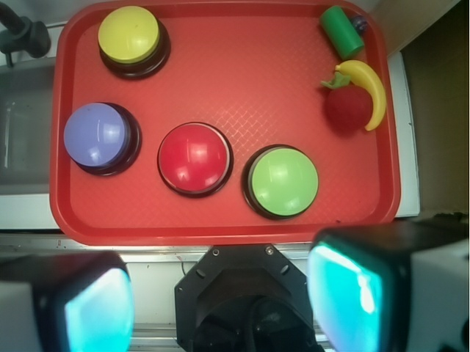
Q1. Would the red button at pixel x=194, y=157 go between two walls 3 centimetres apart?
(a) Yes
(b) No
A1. b

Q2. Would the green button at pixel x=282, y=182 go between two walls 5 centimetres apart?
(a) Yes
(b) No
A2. b

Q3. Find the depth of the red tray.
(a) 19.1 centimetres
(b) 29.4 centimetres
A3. b

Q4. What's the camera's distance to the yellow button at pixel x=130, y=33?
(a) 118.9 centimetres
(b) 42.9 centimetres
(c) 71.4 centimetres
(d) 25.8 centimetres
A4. d

